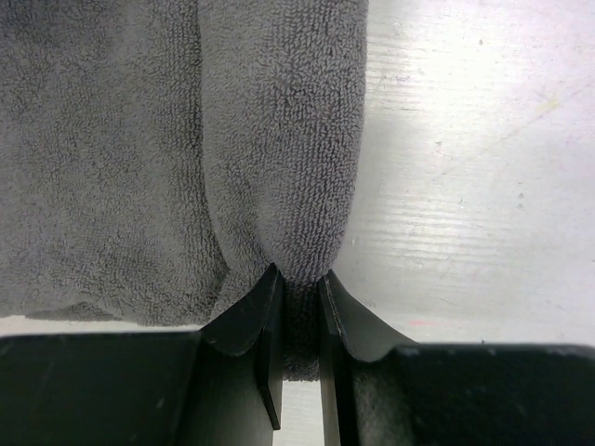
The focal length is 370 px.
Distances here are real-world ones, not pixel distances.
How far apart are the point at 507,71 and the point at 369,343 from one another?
0.457 feet

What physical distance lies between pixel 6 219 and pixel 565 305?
280mm

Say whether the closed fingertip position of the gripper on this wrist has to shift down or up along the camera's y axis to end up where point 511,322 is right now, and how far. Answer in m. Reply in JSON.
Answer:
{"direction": "down", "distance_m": 0.030}

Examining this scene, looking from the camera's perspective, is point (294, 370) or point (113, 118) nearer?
point (294, 370)

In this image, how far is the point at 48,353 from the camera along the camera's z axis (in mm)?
33

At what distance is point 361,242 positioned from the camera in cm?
17.7

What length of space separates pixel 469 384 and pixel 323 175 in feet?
0.332

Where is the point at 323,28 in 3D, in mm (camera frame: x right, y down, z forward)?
(6, -67, 122)

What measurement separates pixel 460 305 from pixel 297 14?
5.91 inches

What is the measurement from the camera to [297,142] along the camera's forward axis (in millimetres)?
126

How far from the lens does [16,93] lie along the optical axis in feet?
0.540

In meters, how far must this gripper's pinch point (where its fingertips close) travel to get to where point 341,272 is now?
0.039

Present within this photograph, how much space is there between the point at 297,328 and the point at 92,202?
4.66 inches

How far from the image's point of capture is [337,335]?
0.251 ft

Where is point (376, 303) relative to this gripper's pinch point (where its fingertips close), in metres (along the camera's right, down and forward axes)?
(0.038, 0.020, 0.037)

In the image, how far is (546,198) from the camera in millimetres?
165

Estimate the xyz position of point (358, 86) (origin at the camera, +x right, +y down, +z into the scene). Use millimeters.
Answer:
(19, -49, 127)

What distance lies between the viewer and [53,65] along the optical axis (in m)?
0.162

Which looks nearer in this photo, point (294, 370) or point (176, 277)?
point (294, 370)

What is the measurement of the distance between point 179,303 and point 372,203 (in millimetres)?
102

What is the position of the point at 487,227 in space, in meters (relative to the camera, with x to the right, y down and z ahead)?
(0.086, -0.001, 0.171)

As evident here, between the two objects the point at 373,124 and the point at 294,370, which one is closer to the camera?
the point at 294,370

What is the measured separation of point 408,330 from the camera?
7.45 inches

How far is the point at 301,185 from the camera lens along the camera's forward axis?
0.418 feet

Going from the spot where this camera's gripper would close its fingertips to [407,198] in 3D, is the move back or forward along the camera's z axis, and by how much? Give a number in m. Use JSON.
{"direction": "forward", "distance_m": 0.020}
